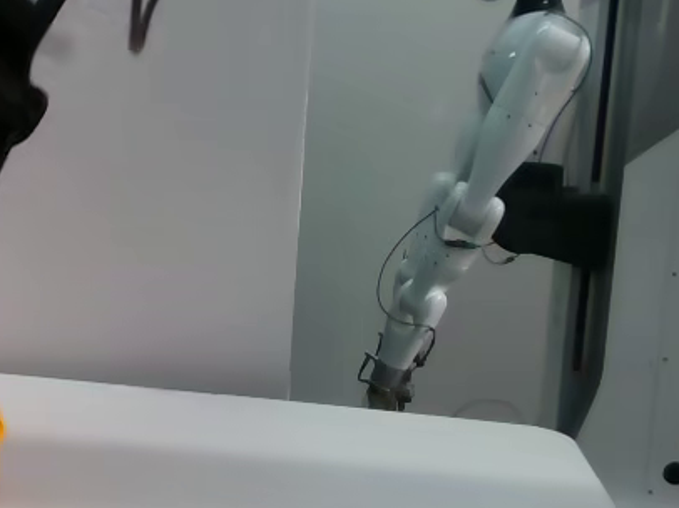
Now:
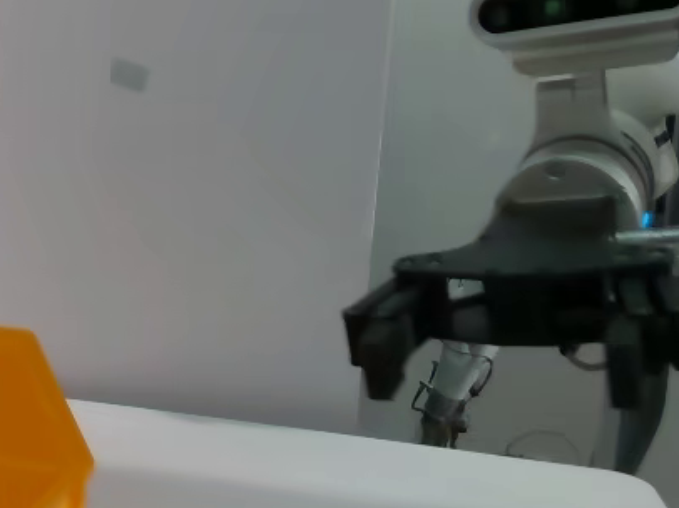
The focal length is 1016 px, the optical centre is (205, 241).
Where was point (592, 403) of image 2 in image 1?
[536, 371]
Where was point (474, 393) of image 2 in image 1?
[419, 362]
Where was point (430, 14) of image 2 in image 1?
out of view
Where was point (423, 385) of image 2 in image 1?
[369, 356]
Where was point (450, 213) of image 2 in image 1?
[394, 186]
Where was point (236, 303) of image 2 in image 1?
[167, 273]
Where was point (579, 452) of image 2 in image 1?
[523, 417]
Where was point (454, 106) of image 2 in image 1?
[396, 80]
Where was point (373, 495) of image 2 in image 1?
[299, 456]
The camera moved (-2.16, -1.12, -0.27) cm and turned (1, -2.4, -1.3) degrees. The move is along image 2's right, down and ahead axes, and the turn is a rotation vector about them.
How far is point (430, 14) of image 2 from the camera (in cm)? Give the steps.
Match in image 1: out of view, so can't triangulate
Depth by eye: about 224.9 cm
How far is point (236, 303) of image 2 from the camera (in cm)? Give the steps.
Match in image 1: (167, 273)
Lens distortion: small
Without the rotation = (167, 273) rotated by (-1, 2.4, 1.3) degrees = (209, 290)
Shift in x = 209 - 236 = -27 px
Pixels from centre = 209 - 205 = 4 px
Depth = (focal length * move right - pixels from centre * move ahead) / shift = (1016 * (-2.16) - 4 * (-0.27)) / (-27) = (-2194.56 - (-1.08)) / (-27) = -2193.48 / (-27) = 81.2 cm
